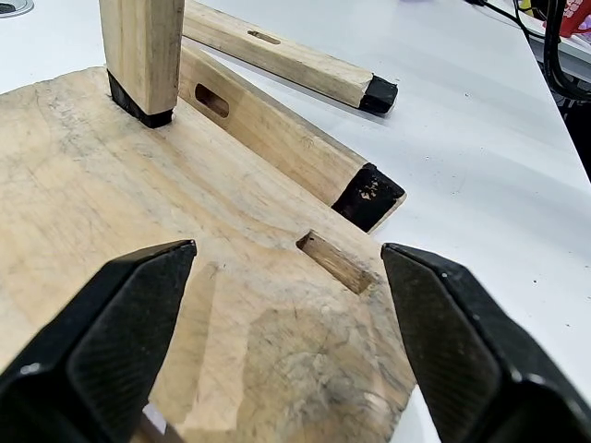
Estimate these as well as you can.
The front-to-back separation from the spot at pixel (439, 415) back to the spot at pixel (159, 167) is 2.9 inches.
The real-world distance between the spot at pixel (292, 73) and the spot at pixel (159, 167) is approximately 6.8 inches.
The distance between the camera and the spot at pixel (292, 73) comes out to 9.9 inches.
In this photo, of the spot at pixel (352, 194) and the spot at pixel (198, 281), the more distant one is the spot at pixel (352, 194).
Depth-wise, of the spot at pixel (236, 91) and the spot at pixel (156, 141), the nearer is the spot at pixel (156, 141).
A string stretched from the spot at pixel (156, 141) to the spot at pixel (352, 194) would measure 4.3 inches.
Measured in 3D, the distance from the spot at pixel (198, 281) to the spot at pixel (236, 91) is 5.1 inches.
